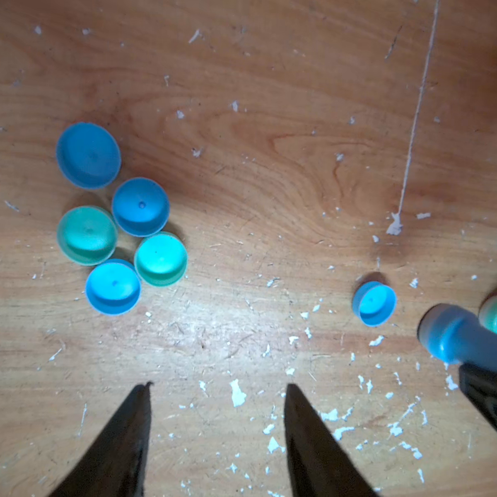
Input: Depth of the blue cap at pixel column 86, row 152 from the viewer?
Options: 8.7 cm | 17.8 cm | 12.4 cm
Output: 12.4 cm
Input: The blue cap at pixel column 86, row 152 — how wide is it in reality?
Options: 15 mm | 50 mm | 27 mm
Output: 27 mm
